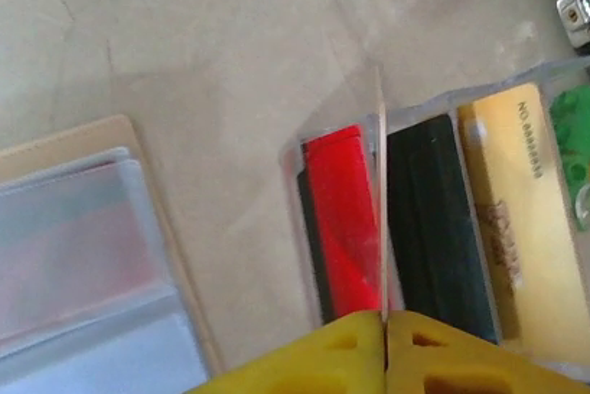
1. Splitting the image with a vertical line between the gold card at (527, 218) and the black card at (436, 234), is the gold card at (527, 218) in the right or left part?
Right.
2. Shove the gold card at (527, 218) away from the black card at (436, 234): does it go left or right in this picture?
Right.
